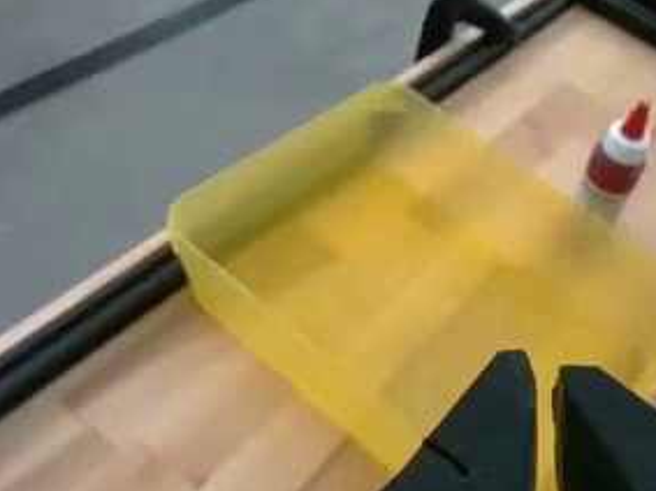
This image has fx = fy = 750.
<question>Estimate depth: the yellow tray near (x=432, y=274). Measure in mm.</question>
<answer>Around 479 millimetres</answer>
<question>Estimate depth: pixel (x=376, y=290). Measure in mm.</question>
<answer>Around 469 millimetres</answer>
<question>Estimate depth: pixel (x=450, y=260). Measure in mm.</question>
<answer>Around 487 millimetres</answer>
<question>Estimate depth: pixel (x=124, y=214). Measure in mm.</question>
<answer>Around 1623 millimetres</answer>
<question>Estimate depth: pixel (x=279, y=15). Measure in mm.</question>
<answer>Around 2123 millimetres</answer>
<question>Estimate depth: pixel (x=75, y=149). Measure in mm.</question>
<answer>Around 1739 millimetres</answer>
